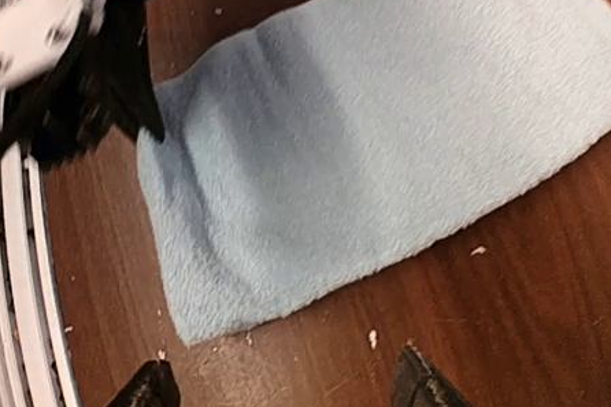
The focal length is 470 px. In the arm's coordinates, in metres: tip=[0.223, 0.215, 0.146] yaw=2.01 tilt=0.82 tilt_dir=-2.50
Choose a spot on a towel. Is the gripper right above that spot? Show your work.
Towel: pixel (350, 130)
Spot straight below the gripper: (346, 344)
Offset right in the picture ≈ 0.008 m
Offset up in the picture ≈ 0.109 m
Picture right, in the arm's axes = (cos(yaw), sin(yaw)) = (cos(2.01), sin(2.01)) = (-0.425, 0.905)
Picture up, in the arm's axes = (-sin(yaw), cos(yaw)) = (-0.905, -0.425)
Move = offset right × picture right + offset up × picture up = 0.008 × (-0.425, 0.905) + 0.109 × (-0.905, -0.425) = (-0.102, -0.039) m
New position = tip + move = (0.223, 0.215) + (-0.102, -0.039) = (0.121, 0.176) m
Distance to move = √((-0.102)² + (-0.039)²) = 0.109 m
Lined up (within 0.02 m)? 0.109 ≥ 0.02, so no
